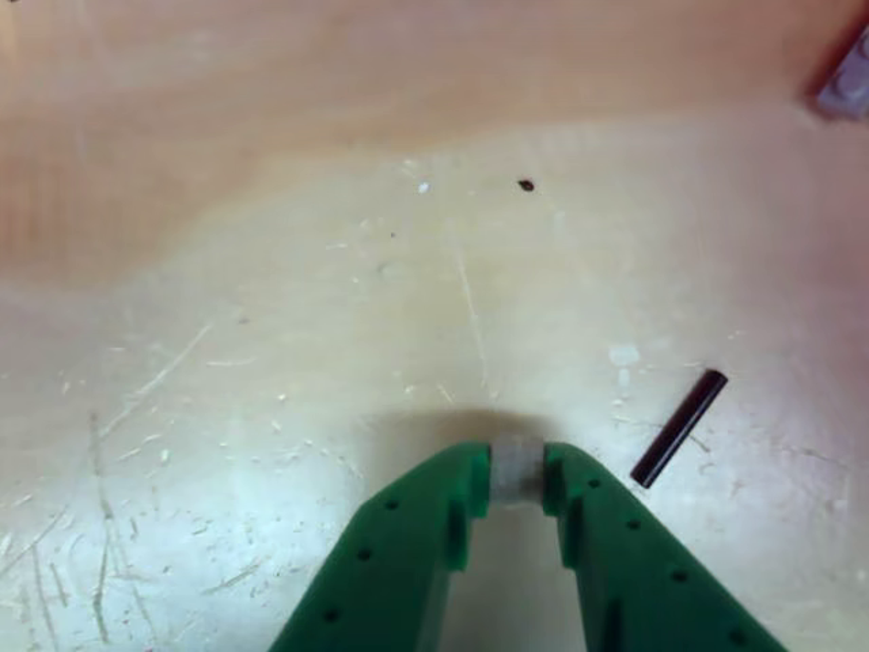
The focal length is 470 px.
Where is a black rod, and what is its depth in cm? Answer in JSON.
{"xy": [678, 428], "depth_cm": 14.8}
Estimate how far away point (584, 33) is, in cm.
15.8
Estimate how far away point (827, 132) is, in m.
0.155
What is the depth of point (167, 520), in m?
0.146
